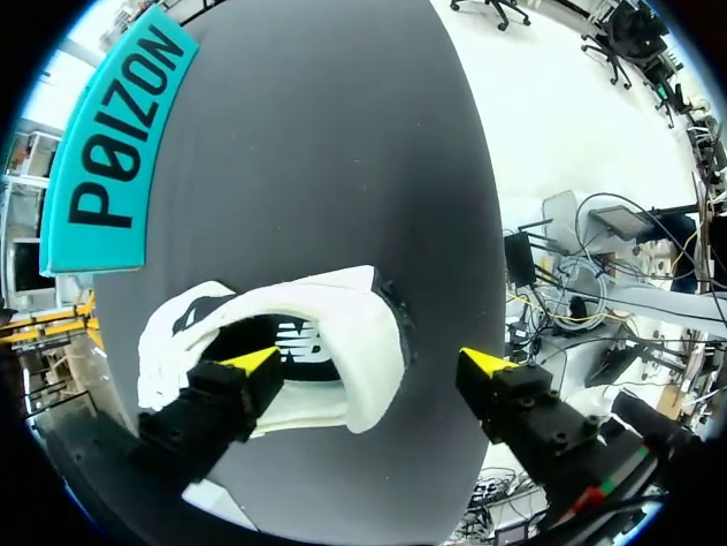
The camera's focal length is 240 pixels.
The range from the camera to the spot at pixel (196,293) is 189 mm.
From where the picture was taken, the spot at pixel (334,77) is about 187 mm away.
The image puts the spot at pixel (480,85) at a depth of 845 mm.
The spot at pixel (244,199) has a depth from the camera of 202 mm.
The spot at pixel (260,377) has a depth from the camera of 80 mm.
